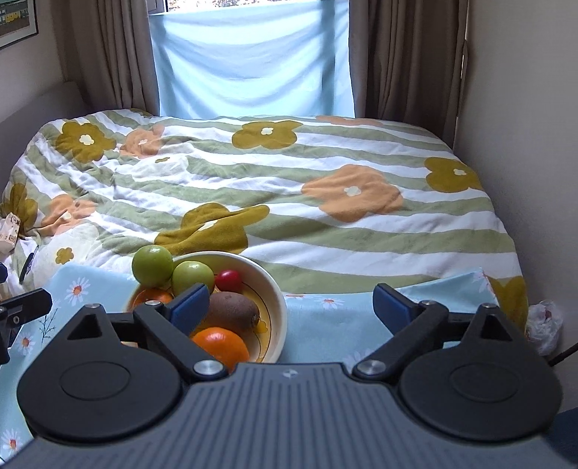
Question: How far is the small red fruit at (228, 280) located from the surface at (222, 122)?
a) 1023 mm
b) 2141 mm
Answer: a

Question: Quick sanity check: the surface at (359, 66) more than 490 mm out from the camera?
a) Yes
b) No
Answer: a

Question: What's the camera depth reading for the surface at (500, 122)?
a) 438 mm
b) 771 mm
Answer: b

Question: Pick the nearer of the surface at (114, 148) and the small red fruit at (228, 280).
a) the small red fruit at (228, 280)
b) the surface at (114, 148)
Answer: a

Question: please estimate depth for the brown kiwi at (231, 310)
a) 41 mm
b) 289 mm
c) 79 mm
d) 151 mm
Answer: b

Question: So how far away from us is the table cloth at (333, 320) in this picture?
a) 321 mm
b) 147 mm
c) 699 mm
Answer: a

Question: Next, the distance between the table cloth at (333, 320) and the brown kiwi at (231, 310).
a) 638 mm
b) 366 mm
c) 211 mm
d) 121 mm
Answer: d

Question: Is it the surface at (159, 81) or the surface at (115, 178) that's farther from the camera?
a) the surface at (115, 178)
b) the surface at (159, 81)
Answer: b

